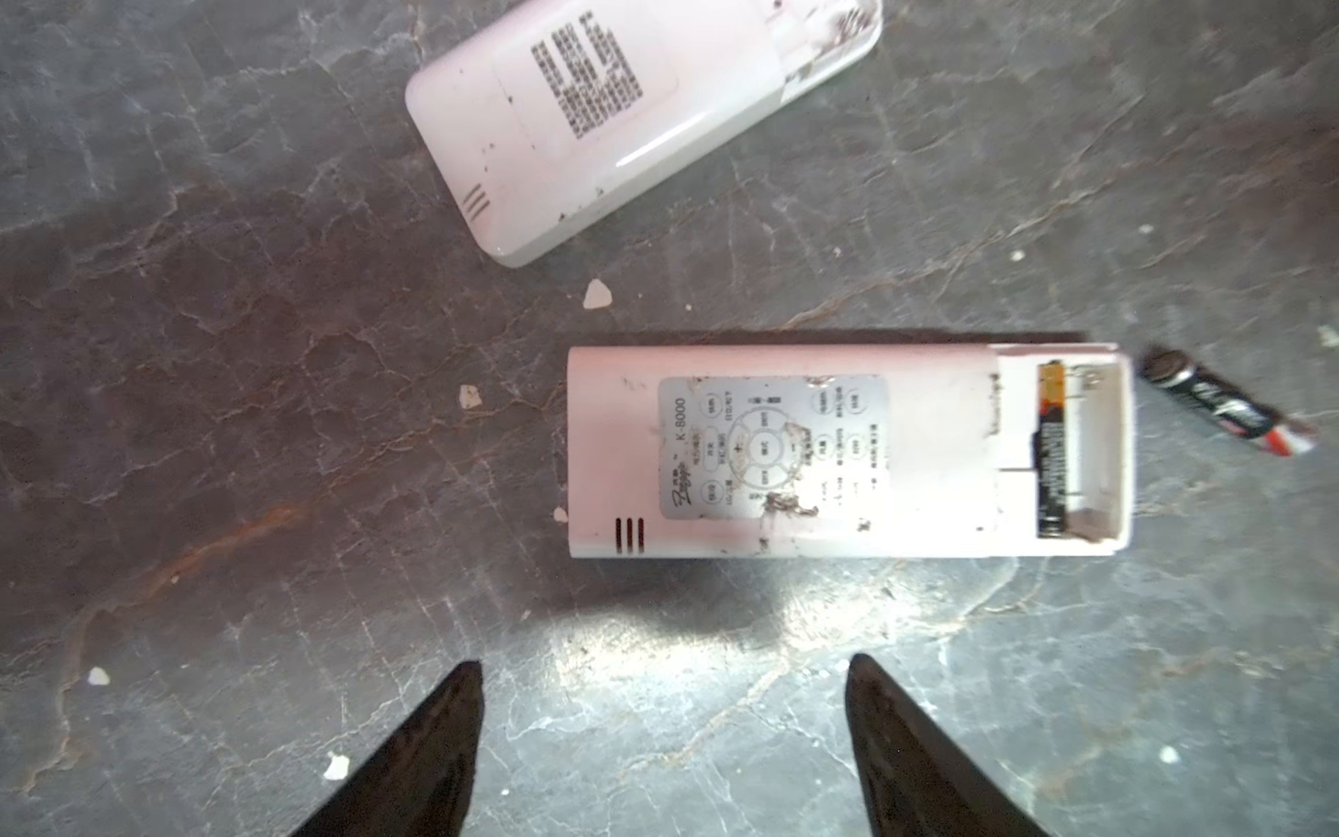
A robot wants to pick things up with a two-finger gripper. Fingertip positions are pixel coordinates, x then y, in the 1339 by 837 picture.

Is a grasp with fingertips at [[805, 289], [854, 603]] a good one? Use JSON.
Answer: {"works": true}

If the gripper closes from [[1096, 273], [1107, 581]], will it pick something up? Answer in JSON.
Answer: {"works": false, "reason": "off_balance"}

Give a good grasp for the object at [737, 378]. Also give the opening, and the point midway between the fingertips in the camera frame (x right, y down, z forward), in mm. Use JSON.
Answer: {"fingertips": [[841, 307], [841, 585]], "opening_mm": 76, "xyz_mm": [52, 9, 138]}

